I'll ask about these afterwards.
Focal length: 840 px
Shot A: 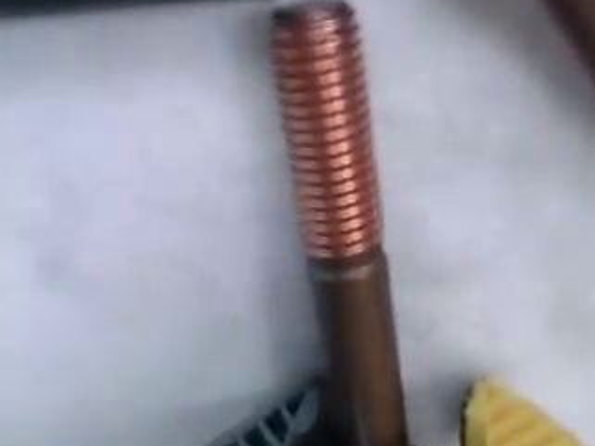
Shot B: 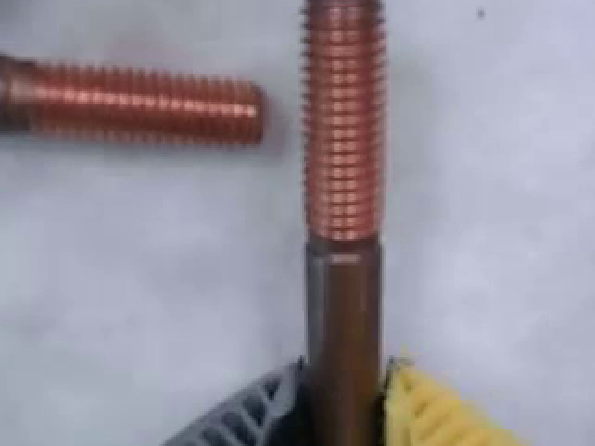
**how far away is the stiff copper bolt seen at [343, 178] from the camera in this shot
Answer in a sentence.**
The distance from the camera to the stiff copper bolt seen at [343, 178] comes out to 4.1 in.

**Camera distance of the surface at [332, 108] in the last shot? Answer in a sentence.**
Looking through the camera, the surface at [332, 108] in the last shot is about 4.0 in away.

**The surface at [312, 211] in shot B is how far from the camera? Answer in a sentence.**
The estimated depth of the surface at [312, 211] in shot B from the camera is 4.2 in.

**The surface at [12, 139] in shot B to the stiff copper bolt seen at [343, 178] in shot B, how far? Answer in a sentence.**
The 3D distance between the surface at [12, 139] in shot B and the stiff copper bolt seen at [343, 178] in shot B comes to 1.8 in.

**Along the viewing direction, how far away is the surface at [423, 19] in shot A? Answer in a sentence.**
The range from the camera to the surface at [423, 19] in shot A is 3.6 in.

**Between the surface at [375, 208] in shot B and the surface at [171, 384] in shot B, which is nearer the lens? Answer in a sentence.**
Of the surface at [375, 208] in shot B and the surface at [171, 384] in shot B, the one nearer the lens is the surface at [375, 208] in shot B.

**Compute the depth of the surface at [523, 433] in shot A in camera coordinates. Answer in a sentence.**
The distance from the camera to the surface at [523, 433] in shot A is 4.2 in.

